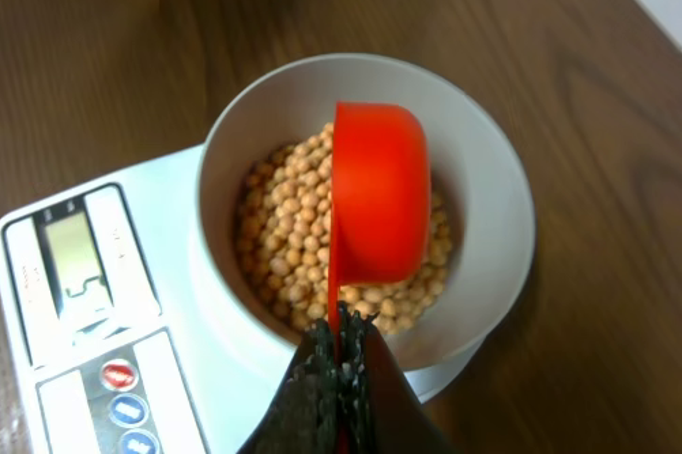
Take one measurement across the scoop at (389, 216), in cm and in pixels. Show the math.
True size ~ 2.9 cm
Endpoints: (333, 215), (428, 218)
Apparent size = sqrt((428 - 333)**2 + (218 - 215)**2) = 95 px
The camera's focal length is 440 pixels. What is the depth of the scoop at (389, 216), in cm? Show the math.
Depth = focal length * true size / apparent size = 440 * 2.9 / 95 = 13.4 cm
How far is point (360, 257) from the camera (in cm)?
13.1
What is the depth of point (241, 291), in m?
0.150
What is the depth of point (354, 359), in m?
0.079
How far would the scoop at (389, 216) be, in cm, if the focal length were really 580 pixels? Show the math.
Depth = focal length * true size / apparent size = 580 * 2.9 / 95 = 17.7 cm
